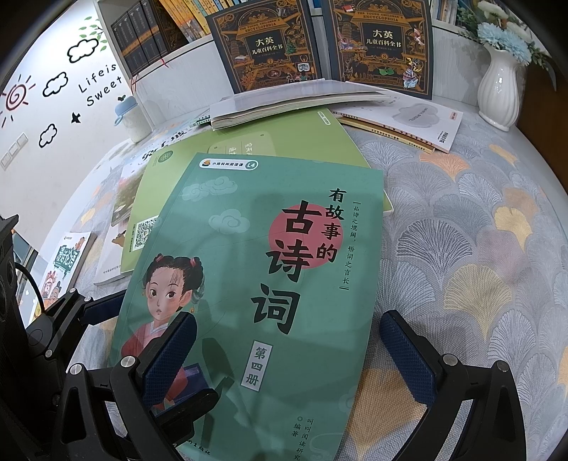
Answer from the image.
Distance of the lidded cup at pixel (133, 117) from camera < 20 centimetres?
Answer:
No
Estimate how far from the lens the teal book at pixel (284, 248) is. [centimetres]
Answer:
13.2 centimetres
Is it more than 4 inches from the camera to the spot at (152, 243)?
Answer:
Yes
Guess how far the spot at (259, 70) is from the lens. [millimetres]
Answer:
336 millimetres
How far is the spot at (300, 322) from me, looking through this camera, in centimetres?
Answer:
11.1 centimetres
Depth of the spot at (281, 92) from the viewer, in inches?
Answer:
10.3 inches
